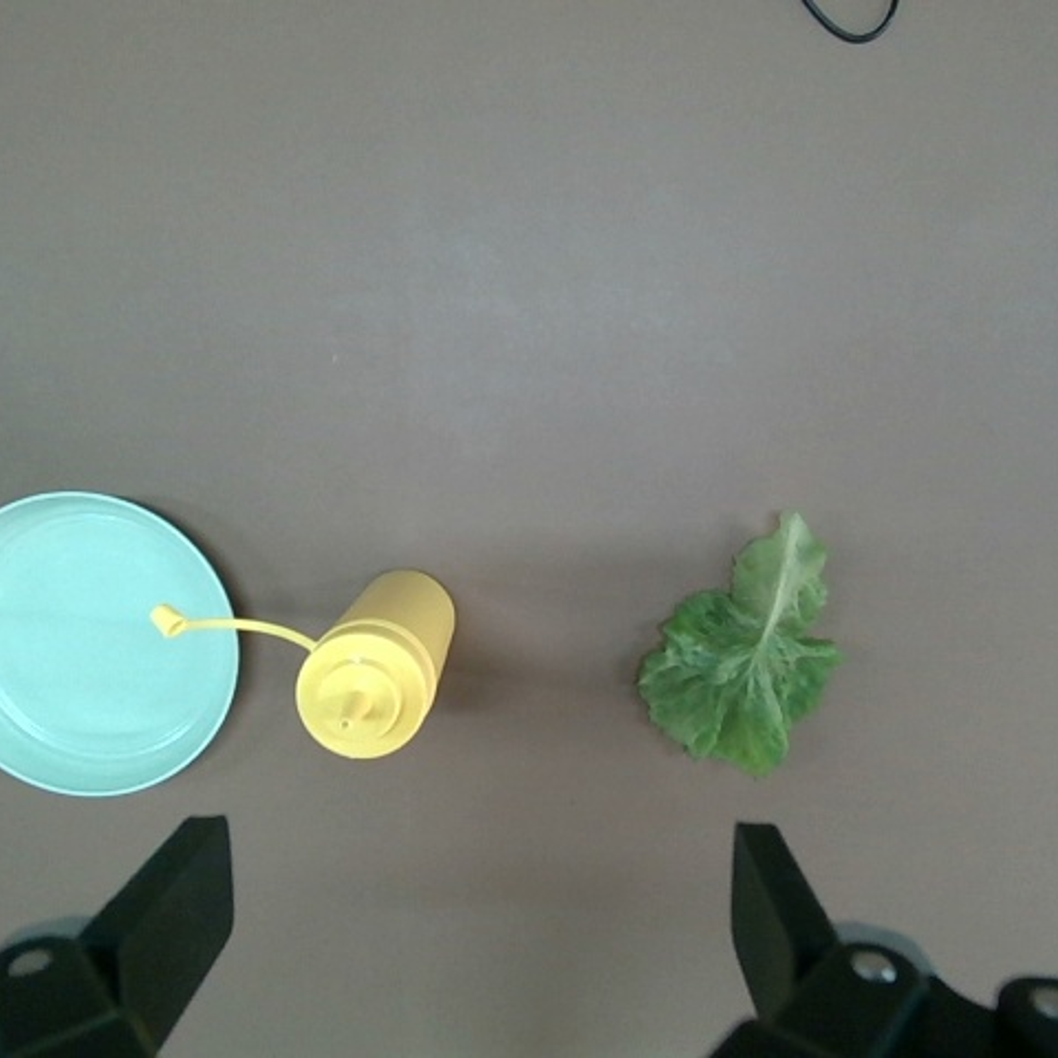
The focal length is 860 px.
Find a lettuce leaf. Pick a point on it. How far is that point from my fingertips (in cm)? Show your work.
Where the fingertips would meet: pixel (491, 843), depth ≈ 16.4 cm
Lettuce leaf: pixel (735, 673), depth ≈ 54.3 cm
Ahead = object depth - fingertip depth = 54.3 - 16.4 = 37.9 cm
Right of the fingertips ≈ 13.0 cm
Down from the fingertips ≈ 3.0 cm
Distance = sqrt(ahead^2 + right^2 + down^2) = sqrt(37.9^2 + 13.0^2 + 3.0^2) = 40.2 cm
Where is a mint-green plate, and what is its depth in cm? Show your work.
Pixel: (54, 671)
Edge pixels: (81, 494), (81, 794)
Size in pixels = 794 - 494 = 300 px
Real size ≈ 19.6 cm
Depth = focal length * real size / size in pixels = 860 * 19.6 / 300 = 56.2 cm
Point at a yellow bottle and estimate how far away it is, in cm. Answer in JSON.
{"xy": [369, 682], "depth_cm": 39.2}
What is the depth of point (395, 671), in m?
0.398
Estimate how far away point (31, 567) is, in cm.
54.4
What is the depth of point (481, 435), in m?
0.541
